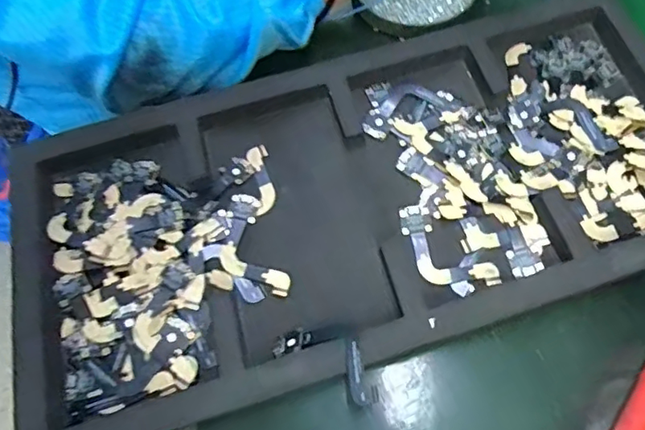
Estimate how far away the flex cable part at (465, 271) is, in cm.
36.5
